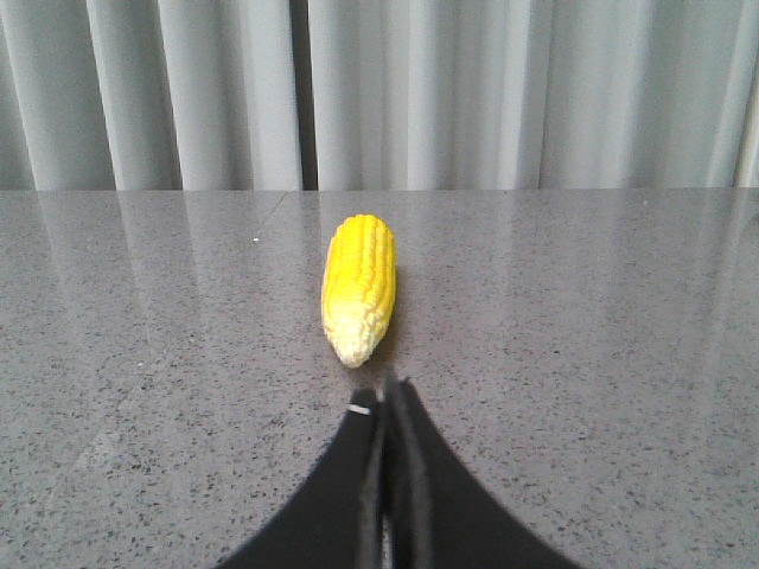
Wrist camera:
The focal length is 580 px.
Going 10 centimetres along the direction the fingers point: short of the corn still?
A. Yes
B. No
A
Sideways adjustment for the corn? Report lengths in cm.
left 1.5 centimetres
